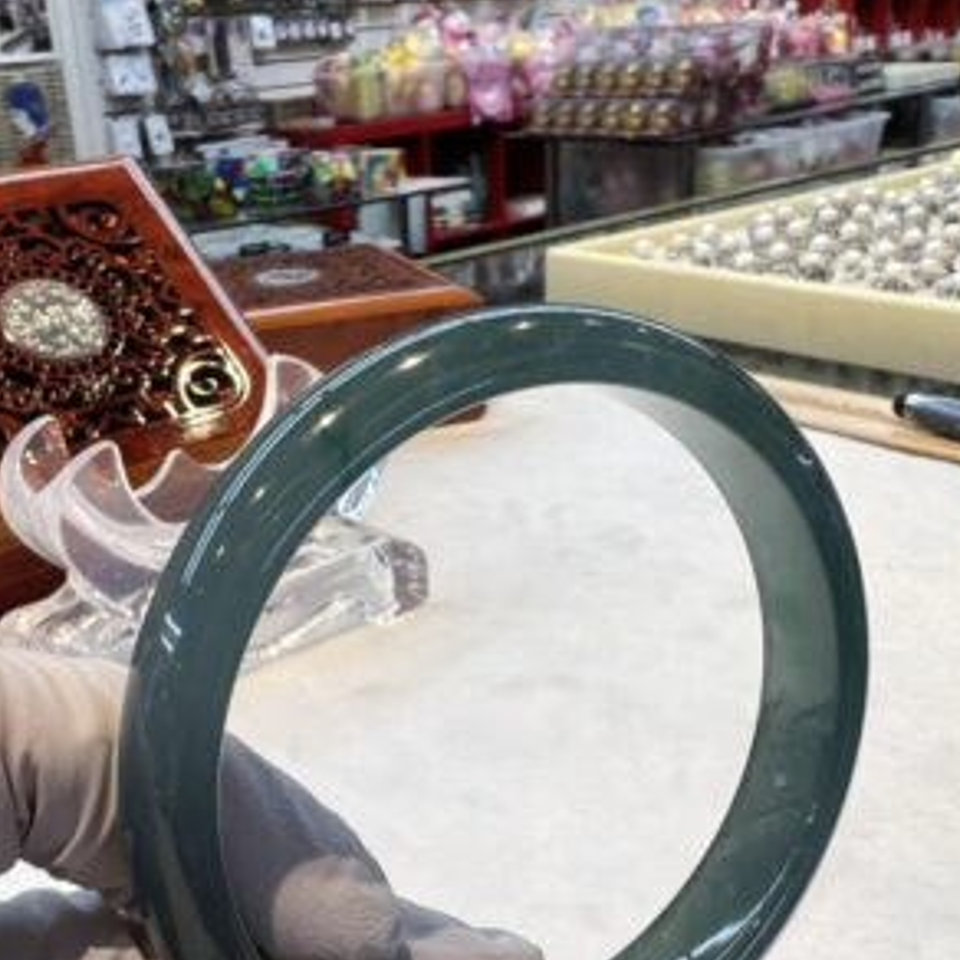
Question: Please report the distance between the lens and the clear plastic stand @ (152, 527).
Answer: 0.332 meters.

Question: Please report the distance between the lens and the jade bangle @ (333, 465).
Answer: 0.211 meters.

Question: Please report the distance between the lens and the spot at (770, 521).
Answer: 0.232 meters.

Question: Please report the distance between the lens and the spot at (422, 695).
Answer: 0.322 meters.

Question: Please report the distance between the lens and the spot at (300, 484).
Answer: 0.210 meters.

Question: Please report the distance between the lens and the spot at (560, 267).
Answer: 0.476 meters.

